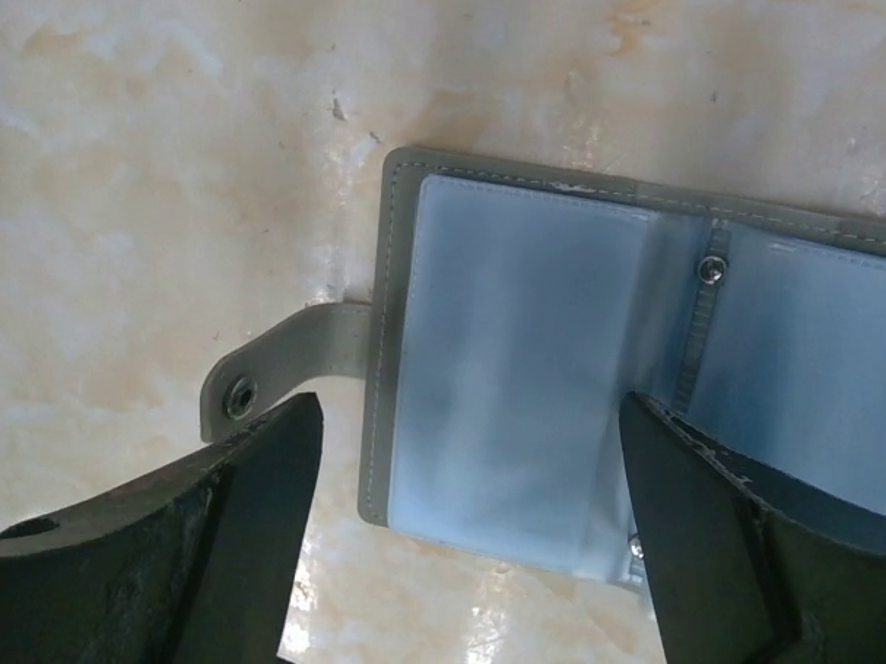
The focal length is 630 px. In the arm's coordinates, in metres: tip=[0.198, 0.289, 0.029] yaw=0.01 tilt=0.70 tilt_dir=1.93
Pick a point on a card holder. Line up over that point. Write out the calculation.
Card holder: pixel (526, 343)
Spot straight below the gripper: (476, 399)
Error right in the picture ≈ 0.012 m
Error up in the picture ≈ 0.015 m
Picture right, in the arm's axes = (cos(yaw), sin(yaw)) = (cos(0.01), sin(0.01)) = (1.000, 0.010)
Picture up, in the arm's axes = (-sin(yaw), cos(yaw)) = (-0.010, 1.000)
Move = error right × picture right + error up × picture up = 0.012 × (1.000, 0.010) + 0.015 × (-0.010, 1.000) = (0.012, 0.015) m
Target = tip + move = (0.198, 0.289) + (0.012, 0.015) = (0.210, 0.304) m
Distance to move = √(0.012² + 0.015²) = 0.019 m
Lined up before the move (within 0.02 m)? 0.019 < 0.02, so yes
